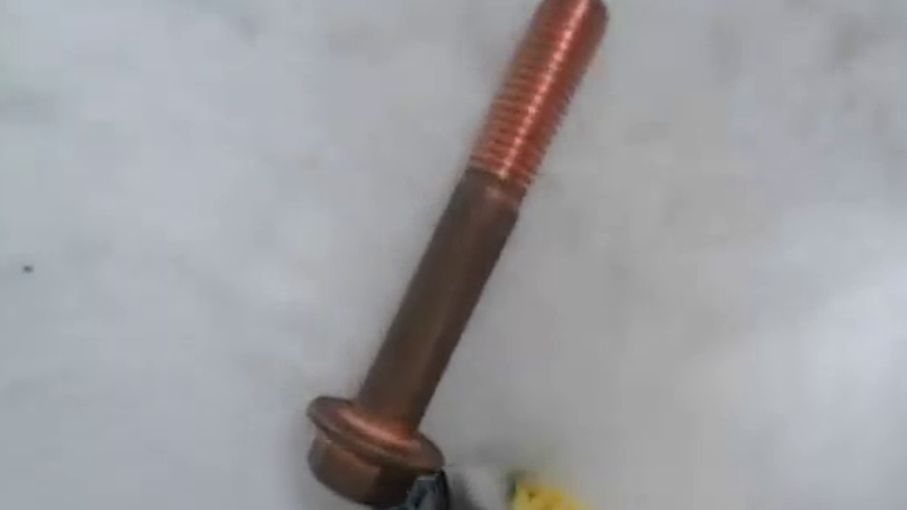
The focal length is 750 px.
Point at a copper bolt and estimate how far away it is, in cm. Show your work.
Pixel: (457, 260)
Edges: (342, 494), (594, 53)
Apparent size = √((594 − 342)² + (494 − 53)²) = 508 px
Physical size ≈ 7.8 cm
Depth = focal length × physical size ÷ apparent size = 750 × 7.8 ÷ 508 = 11.5 cm
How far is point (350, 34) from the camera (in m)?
0.12
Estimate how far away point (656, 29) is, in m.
0.12
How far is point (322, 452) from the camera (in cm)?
11.9
